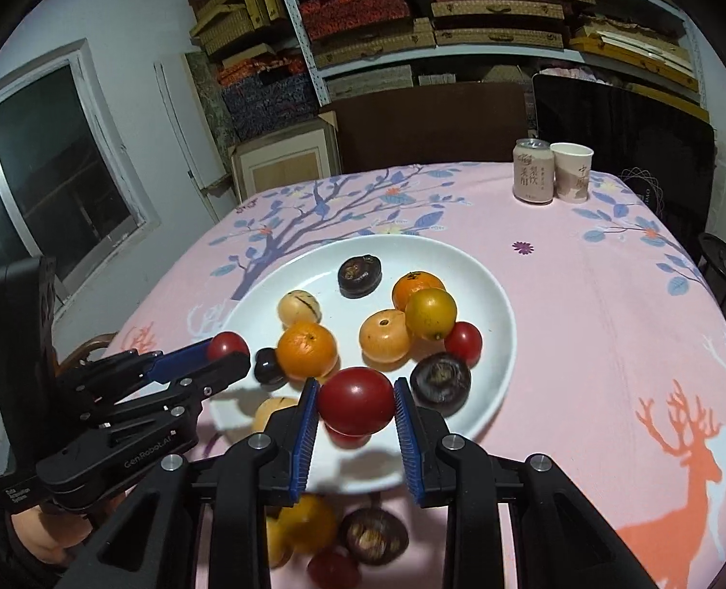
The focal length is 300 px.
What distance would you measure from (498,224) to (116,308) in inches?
56.30

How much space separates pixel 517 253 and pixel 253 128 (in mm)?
1635

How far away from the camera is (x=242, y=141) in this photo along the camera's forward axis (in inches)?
58.03

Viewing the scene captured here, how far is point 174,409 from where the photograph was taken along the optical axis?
0.352ft

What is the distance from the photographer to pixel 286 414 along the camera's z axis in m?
0.095

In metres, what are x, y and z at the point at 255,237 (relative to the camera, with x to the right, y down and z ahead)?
(-0.186, -0.101, 0.486)

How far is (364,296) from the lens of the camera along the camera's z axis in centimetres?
29.6

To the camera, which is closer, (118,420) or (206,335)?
(118,420)

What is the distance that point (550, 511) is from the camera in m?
0.044

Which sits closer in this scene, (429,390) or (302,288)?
(429,390)

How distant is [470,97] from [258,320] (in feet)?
3.913

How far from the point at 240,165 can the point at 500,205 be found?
1452 millimetres

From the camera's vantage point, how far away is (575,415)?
159 mm

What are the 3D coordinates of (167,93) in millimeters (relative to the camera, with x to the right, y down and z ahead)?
(-975, -1043, 995)

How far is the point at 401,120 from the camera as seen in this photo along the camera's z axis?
1.110m

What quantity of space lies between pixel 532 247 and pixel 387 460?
28.2 centimetres

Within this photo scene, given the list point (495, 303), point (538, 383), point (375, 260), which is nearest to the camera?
point (538, 383)

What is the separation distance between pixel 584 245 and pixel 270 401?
1.224 ft

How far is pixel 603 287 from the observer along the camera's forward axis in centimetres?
23.3

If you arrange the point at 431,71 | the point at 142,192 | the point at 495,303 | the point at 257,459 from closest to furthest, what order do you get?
the point at 257,459
the point at 495,303
the point at 431,71
the point at 142,192

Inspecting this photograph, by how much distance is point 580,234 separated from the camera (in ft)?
0.985

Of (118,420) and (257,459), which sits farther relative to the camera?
(118,420)

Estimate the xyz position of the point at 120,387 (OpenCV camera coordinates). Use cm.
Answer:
(-15.5, 5.7, 13.5)
